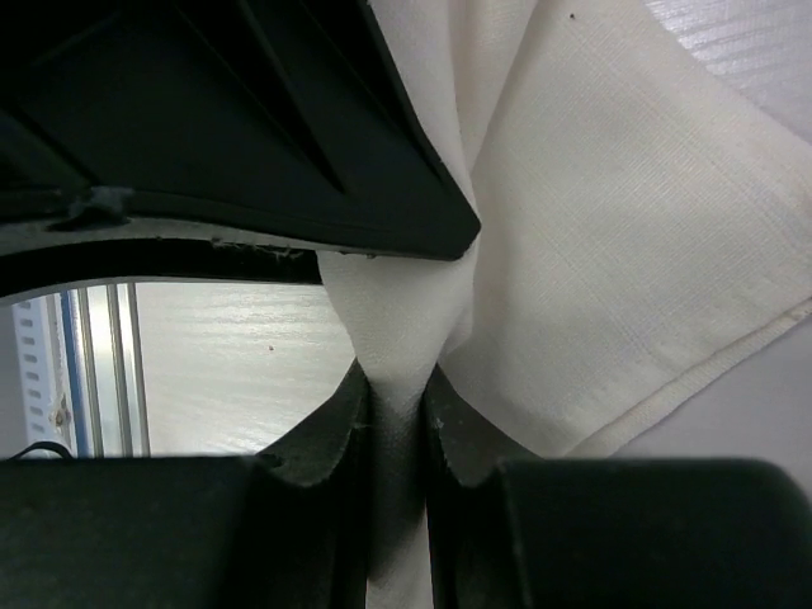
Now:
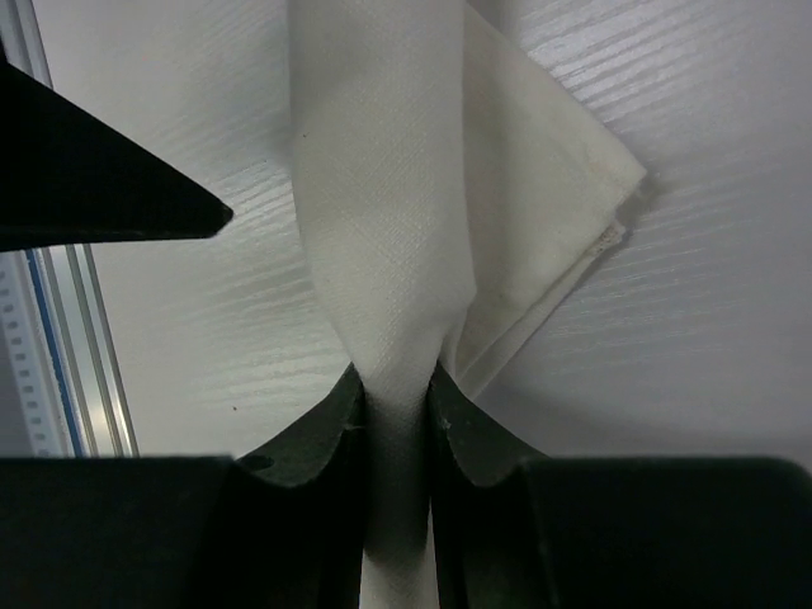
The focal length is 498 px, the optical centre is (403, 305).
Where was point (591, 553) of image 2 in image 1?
on the gripper
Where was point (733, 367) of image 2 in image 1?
out of view
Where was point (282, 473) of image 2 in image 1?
on the gripper
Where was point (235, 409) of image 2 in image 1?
[271, 349]
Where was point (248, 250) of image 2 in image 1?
hidden
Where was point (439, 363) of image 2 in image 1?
on the gripper
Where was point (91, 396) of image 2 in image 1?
[97, 307]
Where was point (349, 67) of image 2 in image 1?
out of view
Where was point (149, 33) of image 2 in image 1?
out of view
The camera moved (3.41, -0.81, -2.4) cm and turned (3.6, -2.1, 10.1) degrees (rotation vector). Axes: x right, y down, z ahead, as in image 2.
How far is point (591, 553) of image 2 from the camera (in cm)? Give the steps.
In image 1: it moves with the camera, so can't triangulate
Estimated depth ≈ 3.3 cm
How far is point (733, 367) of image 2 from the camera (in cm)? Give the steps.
In image 1: out of view, so can't triangulate
Estimated depth ≈ 11.2 cm
